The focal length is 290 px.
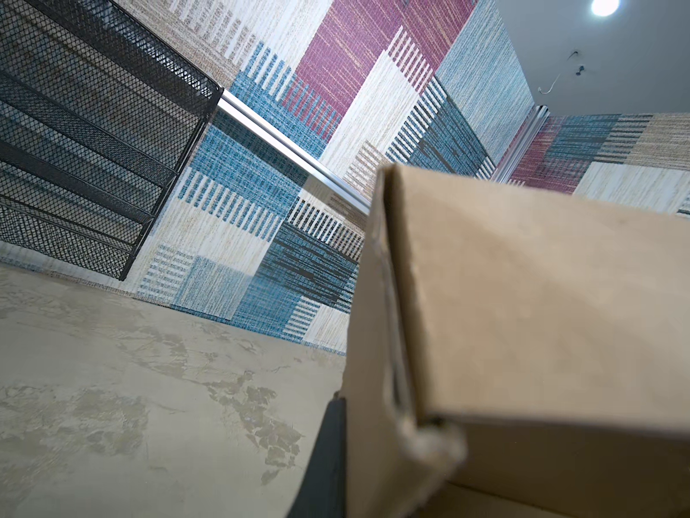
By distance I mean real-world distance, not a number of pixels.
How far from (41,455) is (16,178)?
1.220 feet

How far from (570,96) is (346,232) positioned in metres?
0.71

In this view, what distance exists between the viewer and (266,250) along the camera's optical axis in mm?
664

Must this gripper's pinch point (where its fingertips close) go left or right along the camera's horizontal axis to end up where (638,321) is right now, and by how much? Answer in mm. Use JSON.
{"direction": "right", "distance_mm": 51}

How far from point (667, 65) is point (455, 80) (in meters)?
0.42

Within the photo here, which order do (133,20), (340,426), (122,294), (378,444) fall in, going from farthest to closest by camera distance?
(122,294), (133,20), (340,426), (378,444)

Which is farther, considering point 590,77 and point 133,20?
point 590,77

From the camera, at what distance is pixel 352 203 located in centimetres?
65.7

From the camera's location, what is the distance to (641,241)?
0.07 meters

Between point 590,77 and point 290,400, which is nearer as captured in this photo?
point 290,400

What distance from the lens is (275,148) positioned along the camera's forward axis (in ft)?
1.80

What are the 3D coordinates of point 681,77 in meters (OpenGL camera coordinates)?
(0.714, 0.359, -0.588)

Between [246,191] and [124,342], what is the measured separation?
31.7 centimetres

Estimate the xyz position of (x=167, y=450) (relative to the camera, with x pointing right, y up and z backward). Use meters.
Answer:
(-0.200, -0.202, -0.337)

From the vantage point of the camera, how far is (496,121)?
0.82 meters

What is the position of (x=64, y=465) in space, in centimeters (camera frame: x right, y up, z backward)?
(-25.5, -17.6, -27.3)

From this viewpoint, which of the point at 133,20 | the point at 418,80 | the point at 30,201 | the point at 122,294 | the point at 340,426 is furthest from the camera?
the point at 418,80

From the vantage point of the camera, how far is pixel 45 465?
0.872ft

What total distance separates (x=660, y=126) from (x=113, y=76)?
3.700 ft

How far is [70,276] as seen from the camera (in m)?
0.49

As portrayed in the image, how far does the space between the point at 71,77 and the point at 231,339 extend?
18.16 inches

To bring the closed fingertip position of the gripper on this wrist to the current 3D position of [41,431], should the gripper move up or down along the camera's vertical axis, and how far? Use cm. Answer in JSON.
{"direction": "down", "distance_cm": 10.7}

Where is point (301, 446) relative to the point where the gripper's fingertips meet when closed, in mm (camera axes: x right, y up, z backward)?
(-68, -220, -357)

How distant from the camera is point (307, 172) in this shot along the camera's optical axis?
63.6cm

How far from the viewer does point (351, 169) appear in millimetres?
671

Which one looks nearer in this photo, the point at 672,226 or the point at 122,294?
the point at 672,226

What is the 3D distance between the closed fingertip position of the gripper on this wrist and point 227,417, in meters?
0.40
